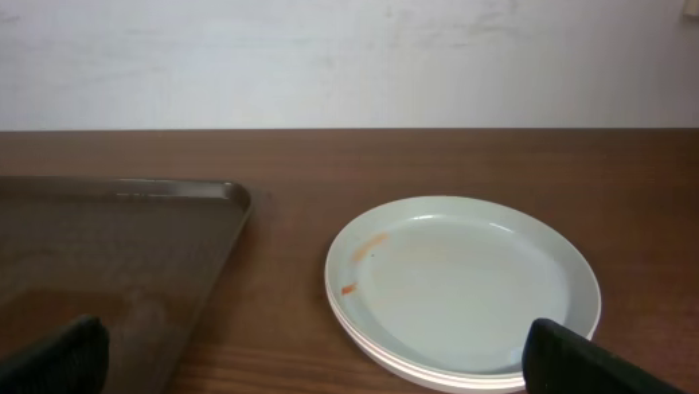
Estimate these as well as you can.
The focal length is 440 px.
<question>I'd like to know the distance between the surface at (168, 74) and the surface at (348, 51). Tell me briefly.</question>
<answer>They're about 0.265 m apart.</answer>
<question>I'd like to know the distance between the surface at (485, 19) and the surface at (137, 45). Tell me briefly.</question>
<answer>They're about 0.474 m apart.</answer>
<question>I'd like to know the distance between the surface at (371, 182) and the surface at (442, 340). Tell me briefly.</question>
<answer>They're about 0.231 m apart.</answer>
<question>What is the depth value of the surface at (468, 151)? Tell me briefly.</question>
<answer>Estimated at 0.566 m.</answer>
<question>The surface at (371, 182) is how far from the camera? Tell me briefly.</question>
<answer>Roughly 0.504 m from the viewpoint.</answer>
